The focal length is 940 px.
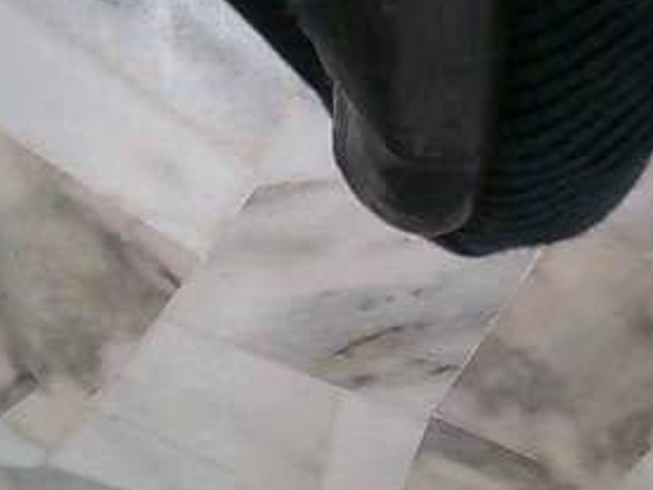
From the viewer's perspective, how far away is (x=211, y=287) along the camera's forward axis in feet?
3.274

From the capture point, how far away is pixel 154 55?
831 mm

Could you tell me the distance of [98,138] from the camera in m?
0.886

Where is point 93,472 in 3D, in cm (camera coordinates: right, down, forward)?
(-28.0, 27.8, 119.0)

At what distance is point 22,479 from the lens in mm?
1199

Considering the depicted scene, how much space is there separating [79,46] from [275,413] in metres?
0.488

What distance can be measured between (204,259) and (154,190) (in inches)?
3.64

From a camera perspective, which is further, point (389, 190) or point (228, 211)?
point (228, 211)

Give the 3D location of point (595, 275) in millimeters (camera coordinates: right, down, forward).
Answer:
(288, 33, 986)

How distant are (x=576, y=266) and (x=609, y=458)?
34.9 cm

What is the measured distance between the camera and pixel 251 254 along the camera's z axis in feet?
3.180

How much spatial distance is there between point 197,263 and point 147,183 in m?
0.104

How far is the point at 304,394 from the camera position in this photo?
1101 millimetres

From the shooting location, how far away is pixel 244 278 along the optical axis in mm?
988

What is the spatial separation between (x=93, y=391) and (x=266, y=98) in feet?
1.426

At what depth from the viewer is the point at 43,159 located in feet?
2.956

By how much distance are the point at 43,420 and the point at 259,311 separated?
0.997ft

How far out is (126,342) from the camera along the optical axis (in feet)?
3.442

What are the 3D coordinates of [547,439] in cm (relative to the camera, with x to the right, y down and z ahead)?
(28.0, 24.6, 116.2)
